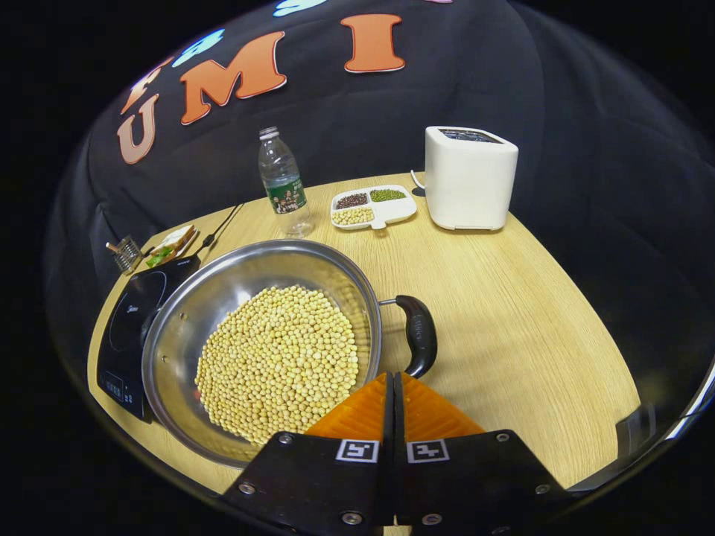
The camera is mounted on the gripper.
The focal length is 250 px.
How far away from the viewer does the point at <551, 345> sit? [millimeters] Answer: Around 175 millimeters
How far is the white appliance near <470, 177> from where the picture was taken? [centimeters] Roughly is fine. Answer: Around 28 centimeters
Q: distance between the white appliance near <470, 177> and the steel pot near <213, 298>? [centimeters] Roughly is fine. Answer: Around 39 centimeters
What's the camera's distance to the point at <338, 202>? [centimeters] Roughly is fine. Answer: Around 48 centimeters
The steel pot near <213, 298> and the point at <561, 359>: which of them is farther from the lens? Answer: The steel pot near <213, 298>
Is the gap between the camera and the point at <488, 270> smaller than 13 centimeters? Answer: No
